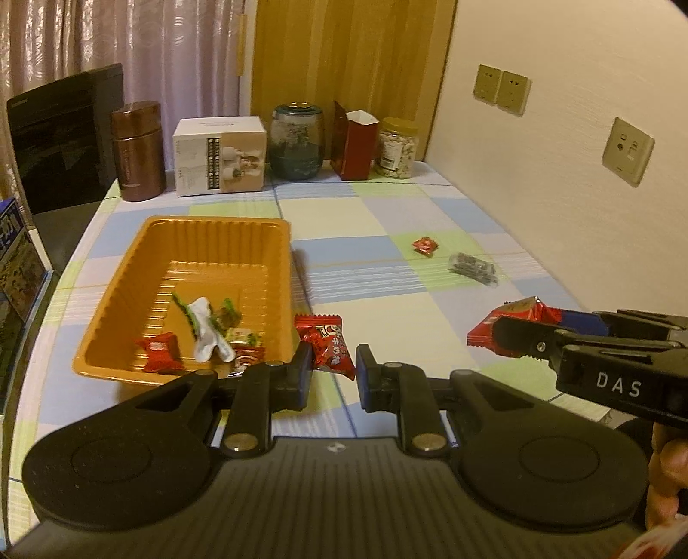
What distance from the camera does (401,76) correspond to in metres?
0.714

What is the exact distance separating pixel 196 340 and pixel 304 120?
19.61 inches

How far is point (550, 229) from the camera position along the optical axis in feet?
1.717

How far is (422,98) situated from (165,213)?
708 mm

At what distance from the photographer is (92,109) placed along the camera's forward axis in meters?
0.562

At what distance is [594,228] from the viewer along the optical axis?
1.383 feet

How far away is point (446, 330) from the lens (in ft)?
1.320

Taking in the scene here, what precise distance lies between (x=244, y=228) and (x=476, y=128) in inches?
23.72

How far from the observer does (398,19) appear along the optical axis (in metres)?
0.603

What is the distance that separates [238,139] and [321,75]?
0.921 ft

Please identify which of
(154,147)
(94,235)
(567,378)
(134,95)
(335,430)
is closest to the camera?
(567,378)

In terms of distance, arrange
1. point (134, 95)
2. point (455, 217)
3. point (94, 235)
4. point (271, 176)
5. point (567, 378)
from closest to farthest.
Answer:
point (567, 378)
point (94, 235)
point (455, 217)
point (271, 176)
point (134, 95)

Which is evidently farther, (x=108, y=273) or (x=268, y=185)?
(x=268, y=185)

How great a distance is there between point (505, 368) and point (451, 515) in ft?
1.255

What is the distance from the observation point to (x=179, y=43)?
1.061 m

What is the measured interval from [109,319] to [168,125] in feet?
4.643

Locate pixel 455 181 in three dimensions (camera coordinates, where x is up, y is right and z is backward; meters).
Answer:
(0.243, 0.323, -0.792)

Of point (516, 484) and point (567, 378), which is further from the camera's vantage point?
point (567, 378)

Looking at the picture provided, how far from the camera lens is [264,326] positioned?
1.238 feet

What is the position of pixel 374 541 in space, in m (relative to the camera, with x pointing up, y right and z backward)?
(-0.041, 0.006, -0.036)

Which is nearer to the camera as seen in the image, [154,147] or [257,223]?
[257,223]

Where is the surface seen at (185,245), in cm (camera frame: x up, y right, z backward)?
(3.9, -21.7, -43.2)

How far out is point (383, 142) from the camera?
73.1 centimetres
